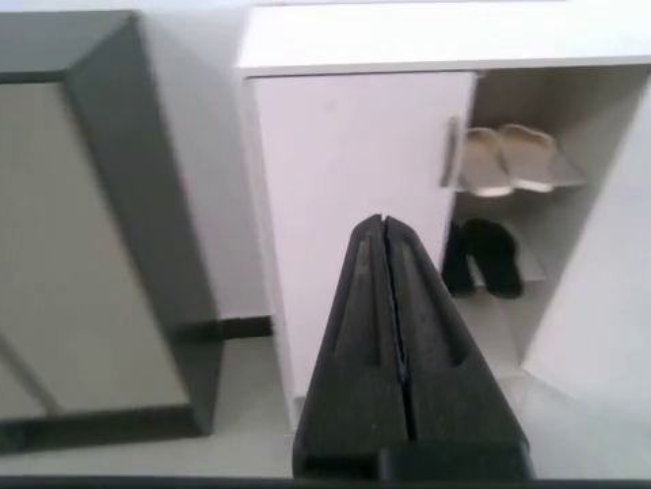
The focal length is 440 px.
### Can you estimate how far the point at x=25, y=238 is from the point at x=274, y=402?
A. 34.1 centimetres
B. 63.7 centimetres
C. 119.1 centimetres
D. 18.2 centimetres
B. 63.7 centimetres

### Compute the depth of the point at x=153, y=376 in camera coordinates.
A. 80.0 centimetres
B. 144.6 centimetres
A. 80.0 centimetres

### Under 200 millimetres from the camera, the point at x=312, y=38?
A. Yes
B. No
B. No

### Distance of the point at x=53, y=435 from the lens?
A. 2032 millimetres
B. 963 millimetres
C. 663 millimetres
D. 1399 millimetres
B. 963 millimetres

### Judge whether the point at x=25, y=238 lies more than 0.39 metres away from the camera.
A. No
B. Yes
B. Yes

